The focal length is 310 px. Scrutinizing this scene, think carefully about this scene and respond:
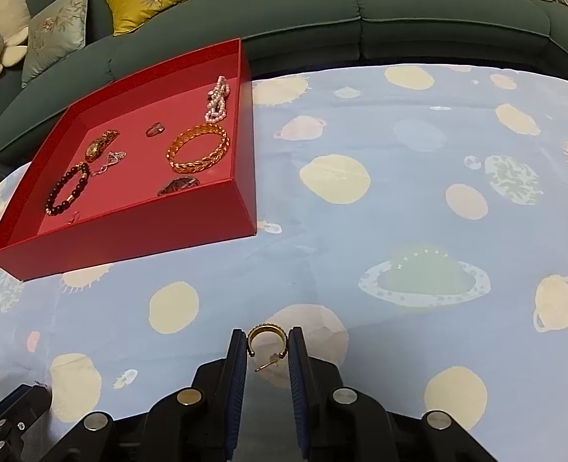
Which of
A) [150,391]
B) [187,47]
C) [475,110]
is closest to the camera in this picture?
[150,391]

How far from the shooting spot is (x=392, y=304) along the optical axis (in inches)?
5.87

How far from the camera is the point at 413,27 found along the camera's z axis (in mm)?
641

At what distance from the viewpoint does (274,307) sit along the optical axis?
0.527 feet

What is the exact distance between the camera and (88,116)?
1.097 ft

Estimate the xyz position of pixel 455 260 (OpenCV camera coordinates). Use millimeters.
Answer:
(97, 15, 156)

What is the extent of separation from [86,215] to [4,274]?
132mm

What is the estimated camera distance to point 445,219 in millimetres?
172

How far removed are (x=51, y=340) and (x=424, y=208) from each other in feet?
0.907

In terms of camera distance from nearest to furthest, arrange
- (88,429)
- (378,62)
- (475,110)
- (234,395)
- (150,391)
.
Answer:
(88,429)
(234,395)
(150,391)
(475,110)
(378,62)

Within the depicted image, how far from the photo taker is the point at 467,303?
140 millimetres

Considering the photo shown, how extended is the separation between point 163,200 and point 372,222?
0.120m

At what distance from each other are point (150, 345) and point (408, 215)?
0.564 feet

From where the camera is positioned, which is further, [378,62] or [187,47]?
[378,62]

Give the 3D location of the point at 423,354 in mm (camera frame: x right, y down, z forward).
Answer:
(68, 58, 130)

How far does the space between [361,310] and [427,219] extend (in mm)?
72

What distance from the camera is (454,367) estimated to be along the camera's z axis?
0.123 meters

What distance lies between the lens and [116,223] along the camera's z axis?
0.546 ft

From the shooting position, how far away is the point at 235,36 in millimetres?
675

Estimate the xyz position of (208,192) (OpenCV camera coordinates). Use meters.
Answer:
(-0.039, -0.020, 0.156)

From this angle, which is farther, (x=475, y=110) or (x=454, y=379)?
(x=475, y=110)

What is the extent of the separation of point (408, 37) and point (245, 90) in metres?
0.702

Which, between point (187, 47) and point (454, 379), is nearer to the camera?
point (454, 379)
